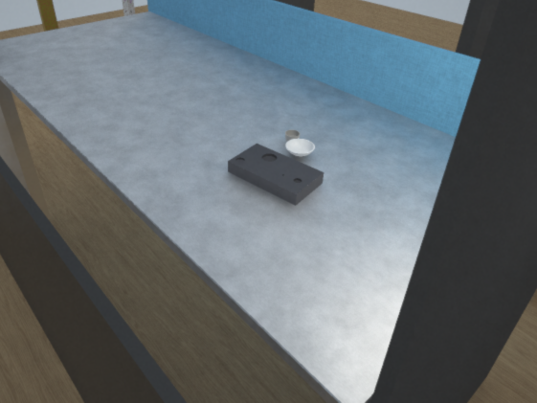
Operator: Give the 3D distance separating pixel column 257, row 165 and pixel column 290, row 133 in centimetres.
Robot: 22.5 cm
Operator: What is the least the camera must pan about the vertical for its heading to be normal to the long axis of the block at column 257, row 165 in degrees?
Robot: 38 deg
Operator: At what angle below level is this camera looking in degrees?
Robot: 38 deg
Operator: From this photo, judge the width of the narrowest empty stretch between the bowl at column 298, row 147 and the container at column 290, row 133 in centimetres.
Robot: 1.4 cm
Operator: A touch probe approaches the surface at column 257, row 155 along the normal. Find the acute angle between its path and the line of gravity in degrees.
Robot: 1 deg
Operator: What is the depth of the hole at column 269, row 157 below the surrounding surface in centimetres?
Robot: 0.7 cm
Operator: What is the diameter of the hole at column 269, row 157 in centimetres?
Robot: 3.8 cm
